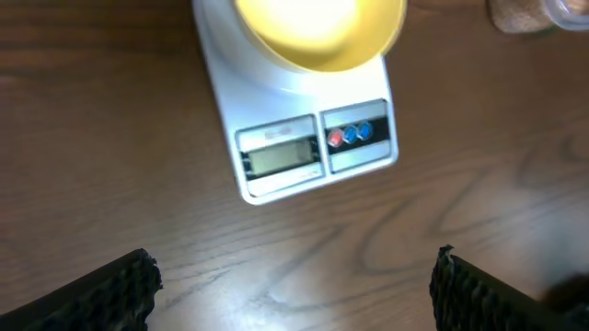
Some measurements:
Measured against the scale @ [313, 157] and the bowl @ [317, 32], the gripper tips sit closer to the scale.
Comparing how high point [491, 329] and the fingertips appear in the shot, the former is lower.
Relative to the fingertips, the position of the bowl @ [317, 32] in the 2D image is higher.
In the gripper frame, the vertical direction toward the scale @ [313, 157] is down.
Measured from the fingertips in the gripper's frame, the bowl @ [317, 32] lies 1.6 cm right, 6.3 cm up and 17.9 cm forward.
